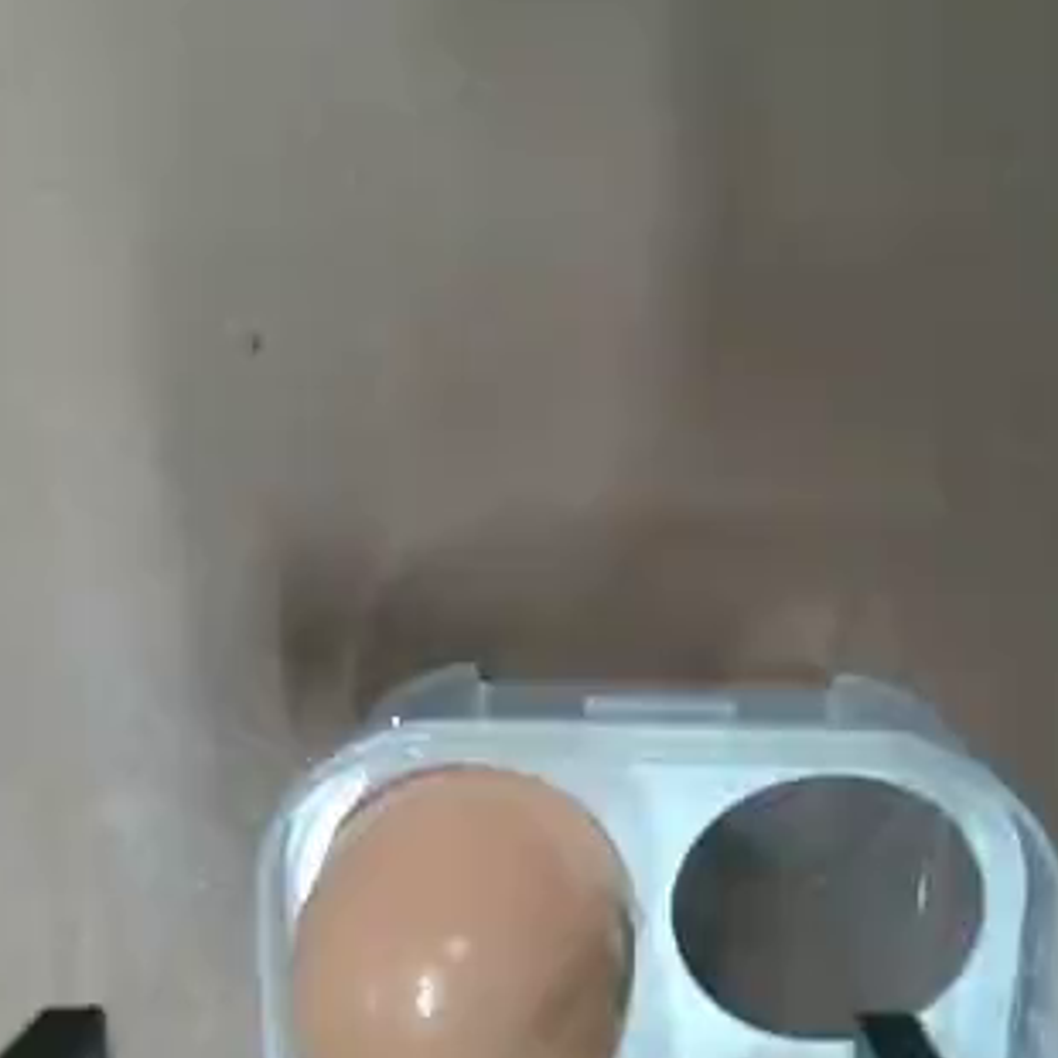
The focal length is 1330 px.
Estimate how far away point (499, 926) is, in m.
0.15
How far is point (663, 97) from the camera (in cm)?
17.8
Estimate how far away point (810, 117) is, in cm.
17.8
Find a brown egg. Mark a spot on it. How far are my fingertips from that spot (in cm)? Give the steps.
Where the fingertips would meet: at (488, 1042), depth ≈ 15.6 cm
Brown egg: at (465, 950), depth ≈ 14.5 cm
Ahead = object depth - fingertip depth = 14.5 - 15.6 = -1.1 cm
Right of the fingertips ≈ -0.2 cm
Down from the fingertips ≈ -1.4 cm
Distance = √(ahead² + right² + down²) = √((-1.1)² + (-0.2)² + (-1.4)²) = 1.8 cm
